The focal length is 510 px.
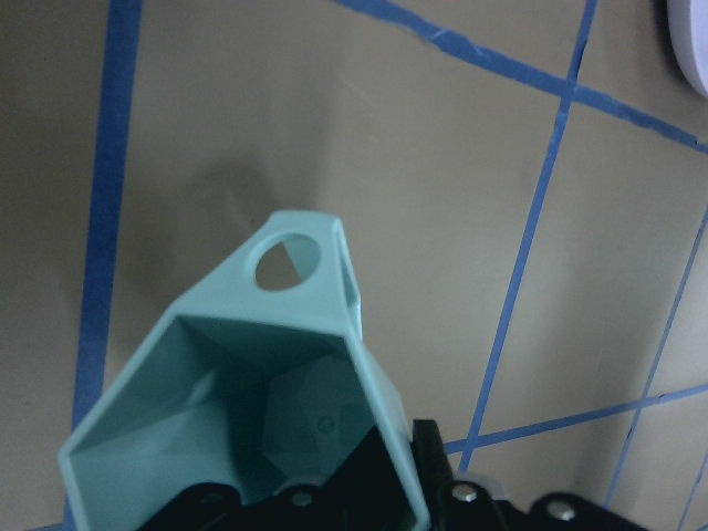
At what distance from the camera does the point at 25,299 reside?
0.180 metres

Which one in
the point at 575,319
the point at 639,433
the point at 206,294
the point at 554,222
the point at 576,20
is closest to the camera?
the point at 206,294

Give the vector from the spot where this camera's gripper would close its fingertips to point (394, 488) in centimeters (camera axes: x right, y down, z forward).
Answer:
(-0.4, -0.6, -4.1)

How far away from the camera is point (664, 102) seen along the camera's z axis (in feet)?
1.197

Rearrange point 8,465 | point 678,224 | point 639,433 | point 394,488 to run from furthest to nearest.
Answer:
point 639,433 > point 678,224 > point 8,465 > point 394,488

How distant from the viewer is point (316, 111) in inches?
8.65

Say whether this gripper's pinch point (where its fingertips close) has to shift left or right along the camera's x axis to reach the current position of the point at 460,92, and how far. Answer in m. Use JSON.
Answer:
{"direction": "right", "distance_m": 0.040}

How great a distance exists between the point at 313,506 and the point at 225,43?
0.531 ft

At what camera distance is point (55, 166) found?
0.567 feet

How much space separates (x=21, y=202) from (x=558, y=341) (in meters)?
0.345

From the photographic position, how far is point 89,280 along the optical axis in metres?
0.190

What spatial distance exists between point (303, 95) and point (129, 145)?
0.072 metres

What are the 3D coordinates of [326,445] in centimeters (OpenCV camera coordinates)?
(-1.3, 7.6, 21.8)

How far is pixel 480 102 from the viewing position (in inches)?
10.61

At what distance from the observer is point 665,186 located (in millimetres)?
400

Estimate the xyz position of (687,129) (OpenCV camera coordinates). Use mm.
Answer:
(254, -106, 393)

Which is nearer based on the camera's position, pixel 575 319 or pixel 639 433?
pixel 575 319

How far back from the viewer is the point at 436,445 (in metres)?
0.139

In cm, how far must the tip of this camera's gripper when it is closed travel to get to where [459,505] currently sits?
5.3

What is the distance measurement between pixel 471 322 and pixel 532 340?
71 millimetres

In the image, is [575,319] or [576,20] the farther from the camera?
[575,319]

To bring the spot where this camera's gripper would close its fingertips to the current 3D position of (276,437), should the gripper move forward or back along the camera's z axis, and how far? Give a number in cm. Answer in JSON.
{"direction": "forward", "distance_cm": 5.9}

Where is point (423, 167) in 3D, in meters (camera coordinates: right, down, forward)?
(0.034, -0.051, 0.261)

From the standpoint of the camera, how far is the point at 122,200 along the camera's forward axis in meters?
0.188

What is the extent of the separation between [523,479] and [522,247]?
20.7 centimetres

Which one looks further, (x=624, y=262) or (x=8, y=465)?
(x=624, y=262)

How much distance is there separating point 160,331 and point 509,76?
0.739 ft
